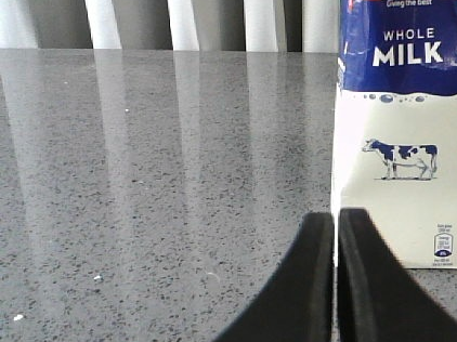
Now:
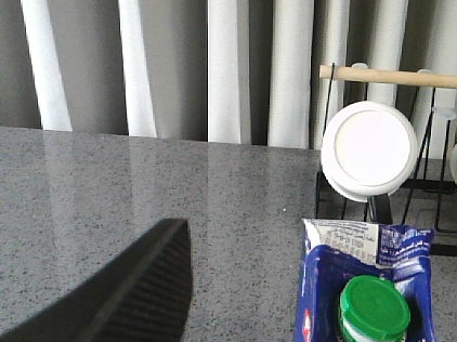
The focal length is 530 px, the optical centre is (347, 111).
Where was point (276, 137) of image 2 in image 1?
[311, 43]
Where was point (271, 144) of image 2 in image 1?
[306, 50]
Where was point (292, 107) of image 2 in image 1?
[324, 8]
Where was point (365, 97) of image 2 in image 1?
out of view
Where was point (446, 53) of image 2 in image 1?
out of view
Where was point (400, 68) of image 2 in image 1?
out of view
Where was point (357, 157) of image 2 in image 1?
out of view
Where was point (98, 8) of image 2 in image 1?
out of view
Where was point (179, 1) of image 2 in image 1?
out of view
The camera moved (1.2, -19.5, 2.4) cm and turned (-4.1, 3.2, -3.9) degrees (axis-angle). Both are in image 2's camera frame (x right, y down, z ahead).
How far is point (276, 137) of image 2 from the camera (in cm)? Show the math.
Match in image 1: (311, 43)
Lens distortion: small
Without the rotation = (311, 43) rotated by (4.1, -3.2, 3.9) degrees = (287, 0)
Parallax in y = 0 - 137 = -137 px
Pixels from centre = 0 - 111 = -111 px
Depth = (focal length × move down - pixels from centre × move ahead) / parallax = (530 × (-19.5) - (-111) × 2.4) / (-137) = (-10335 - (-266.4)) / (-137) = -10068.6 / (-137) = 73.5 cm
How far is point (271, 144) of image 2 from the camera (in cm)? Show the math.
Match in image 1: (306, 50)
Lens distortion: small
Without the rotation = (306, 50) rotated by (4.1, -3.2, 3.9) degrees = (281, 7)
Parallax in y = 7 - 144 = -137 px
Pixels from centre = 7 - 111 = -104 px
Depth = (focal length × move down - pixels from centre × move ahead) / parallax = (530 × (-19.5) - (-104) × 2.4) / (-137) = (-10335 - (-249.6)) / (-137) = -10085.4 / (-137) = 73.6 cm
